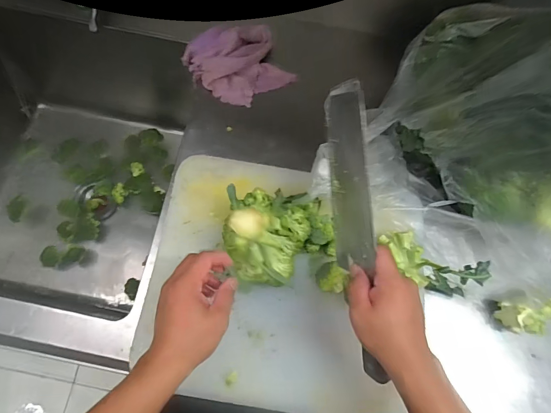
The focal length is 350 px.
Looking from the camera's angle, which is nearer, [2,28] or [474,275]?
[474,275]

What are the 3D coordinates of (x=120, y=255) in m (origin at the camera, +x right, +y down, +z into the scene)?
(-0.380, 0.120, 0.833)

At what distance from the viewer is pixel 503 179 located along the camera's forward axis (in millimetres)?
536

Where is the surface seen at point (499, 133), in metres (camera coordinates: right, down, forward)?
(0.271, -0.089, 0.459)

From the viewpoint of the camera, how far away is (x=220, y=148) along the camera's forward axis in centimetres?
58.8

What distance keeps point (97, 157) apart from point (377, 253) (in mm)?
759

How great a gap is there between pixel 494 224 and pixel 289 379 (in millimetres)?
351

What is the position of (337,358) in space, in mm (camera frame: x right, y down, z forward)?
(81, 202, 480)

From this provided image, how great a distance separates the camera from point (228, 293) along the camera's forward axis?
1.277ft

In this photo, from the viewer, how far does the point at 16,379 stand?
3.768 ft

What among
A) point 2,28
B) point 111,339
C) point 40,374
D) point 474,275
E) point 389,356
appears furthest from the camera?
point 40,374

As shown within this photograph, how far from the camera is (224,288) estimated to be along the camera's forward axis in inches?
15.60

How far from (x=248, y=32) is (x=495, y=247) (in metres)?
0.523

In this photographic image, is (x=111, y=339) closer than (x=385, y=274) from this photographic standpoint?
No

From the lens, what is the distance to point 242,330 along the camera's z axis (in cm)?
48.1

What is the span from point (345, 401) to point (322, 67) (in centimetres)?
59.6

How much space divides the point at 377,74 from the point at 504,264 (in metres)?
0.407

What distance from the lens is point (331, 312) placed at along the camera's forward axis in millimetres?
500

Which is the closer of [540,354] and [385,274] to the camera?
[385,274]

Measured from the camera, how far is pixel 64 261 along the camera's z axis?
0.778 m

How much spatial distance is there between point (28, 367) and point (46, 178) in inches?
30.84

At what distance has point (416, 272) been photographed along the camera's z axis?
0.492 metres

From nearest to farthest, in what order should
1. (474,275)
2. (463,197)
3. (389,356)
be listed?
(389,356) < (474,275) < (463,197)
